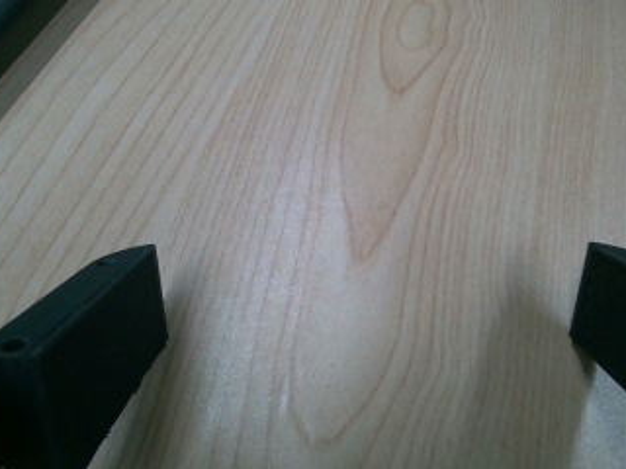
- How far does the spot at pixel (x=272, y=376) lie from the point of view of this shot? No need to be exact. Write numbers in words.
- Eight centimetres
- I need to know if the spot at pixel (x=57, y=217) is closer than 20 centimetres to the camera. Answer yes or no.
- Yes
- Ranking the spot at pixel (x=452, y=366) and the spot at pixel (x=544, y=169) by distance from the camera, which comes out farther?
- The spot at pixel (x=544, y=169)
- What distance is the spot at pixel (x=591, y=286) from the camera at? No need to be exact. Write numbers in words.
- Eight centimetres
